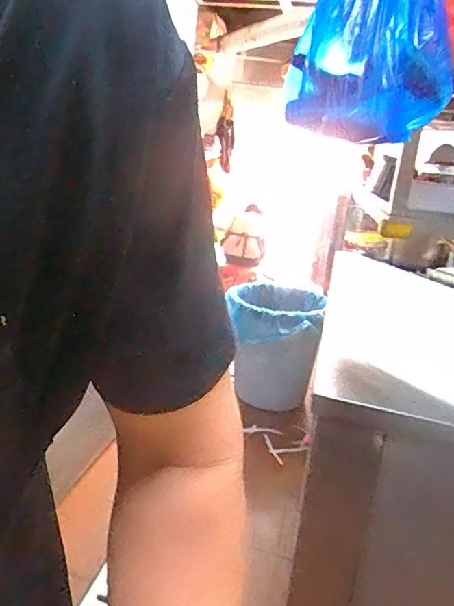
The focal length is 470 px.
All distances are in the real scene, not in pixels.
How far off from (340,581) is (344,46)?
117.3 cm

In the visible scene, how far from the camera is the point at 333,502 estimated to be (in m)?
1.223

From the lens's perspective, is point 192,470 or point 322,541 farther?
point 322,541

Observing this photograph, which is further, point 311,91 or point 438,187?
point 438,187

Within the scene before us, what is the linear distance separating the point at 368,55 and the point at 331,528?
106.7cm

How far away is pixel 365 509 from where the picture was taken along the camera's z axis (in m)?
1.163

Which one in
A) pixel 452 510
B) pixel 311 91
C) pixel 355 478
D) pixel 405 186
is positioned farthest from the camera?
pixel 355 478

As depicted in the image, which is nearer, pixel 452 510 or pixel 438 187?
pixel 452 510

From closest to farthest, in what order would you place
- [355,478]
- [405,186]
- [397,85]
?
[397,85]
[405,186]
[355,478]

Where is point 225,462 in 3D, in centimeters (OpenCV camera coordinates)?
(-0.2, 9.9, 30.9)

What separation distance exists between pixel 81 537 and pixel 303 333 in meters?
1.823

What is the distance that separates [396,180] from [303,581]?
100.4cm

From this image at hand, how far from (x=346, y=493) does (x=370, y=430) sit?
0.189 m

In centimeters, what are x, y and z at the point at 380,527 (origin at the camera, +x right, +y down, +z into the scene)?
(34.3, 49.8, 114.1)

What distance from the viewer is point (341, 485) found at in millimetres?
1195

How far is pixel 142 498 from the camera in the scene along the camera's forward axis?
1.031 ft

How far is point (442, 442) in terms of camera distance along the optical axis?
3.434 feet

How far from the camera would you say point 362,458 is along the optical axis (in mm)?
1133

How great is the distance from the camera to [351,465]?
3.807 ft

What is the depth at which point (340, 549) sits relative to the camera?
3.975 ft

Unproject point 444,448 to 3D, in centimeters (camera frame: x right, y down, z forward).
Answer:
(45.3, 29.8, 104.6)

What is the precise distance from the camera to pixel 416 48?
24.38 inches

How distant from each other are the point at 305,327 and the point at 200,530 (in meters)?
2.003
